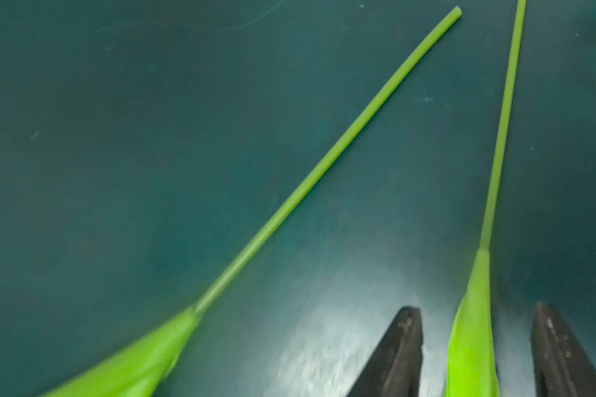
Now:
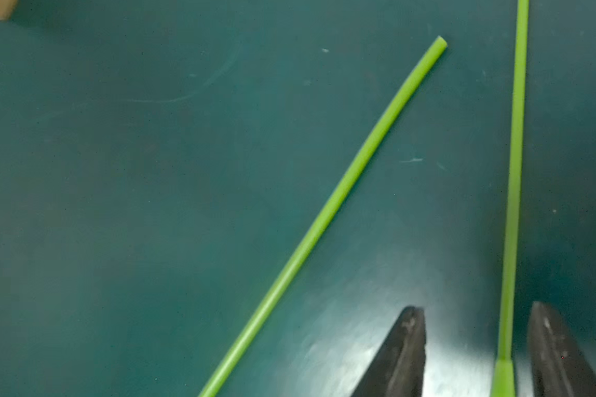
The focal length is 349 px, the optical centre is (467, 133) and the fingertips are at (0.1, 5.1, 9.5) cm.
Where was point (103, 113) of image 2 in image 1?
[159, 32]
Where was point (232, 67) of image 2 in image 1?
[278, 8]
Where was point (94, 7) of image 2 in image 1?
out of view
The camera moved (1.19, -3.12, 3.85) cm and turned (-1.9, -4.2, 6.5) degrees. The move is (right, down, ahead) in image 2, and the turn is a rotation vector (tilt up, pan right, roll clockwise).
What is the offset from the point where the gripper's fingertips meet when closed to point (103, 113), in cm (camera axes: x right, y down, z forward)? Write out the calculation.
Match in image 1: (159, 32)
Lens distortion: small
Without the rotation = (159, 32) rotated by (1.9, 4.2, -6.5) degrees = (190, 58)
Shift in x = 190 - 103 = 87 px
Pixels from centre = 190 - 467 = -277 px
Depth = (focal length × move right - pixels from centre × move ahead) / shift = (349 × 1.19 - (-277) × 3.85) / 87 = (415.31 - (-1066.45)) / 87 = 1481.76 / 87 = 17.0 cm
Right of the camera = (x - centre x) × depth / focal length = (103 - 467) × 17.0 / 349 = -17.7 cm
Down from the camera = (y - centre y) × depth / focal length = (113 - 133) × 17.0 / 349 = -1.0 cm
Offset = (right, down, depth) - fingertips = (-17.7, -1.0, 17.0) - (0.1, 5.1, 9.5) = (-17.8, -6.1, 7.5) cm
Would the fingertips close on that exact spot? no
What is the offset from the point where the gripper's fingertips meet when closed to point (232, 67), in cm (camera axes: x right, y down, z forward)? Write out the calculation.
Match in image 1: (278, 8)
Lens distortion: small
Without the rotation = (278, 8) rotated by (1.9, 4.2, -6.5) degrees = (295, 20)
Shift in x = 295 - 232 = 63 px
Pixels from centre = 295 - 467 = -172 px
Depth = (focal length × move right - pixels from centre × move ahead) / shift = (349 × 1.19 - (-172) × 3.85) / 63 = (415.31 - (-662.2)) / 63 = 1077.51 / 63 = 17.1 cm
Right of the camera ≈ -11.6 cm
Down from the camera ≈ -3.0 cm
Offset = (right, down, depth) - fingertips = (-11.6, -3.0, 17.1) - (0.1, 5.1, 9.5) = (-11.7, -8.1, 7.6) cm
Would the fingertips close on that exact spot? no
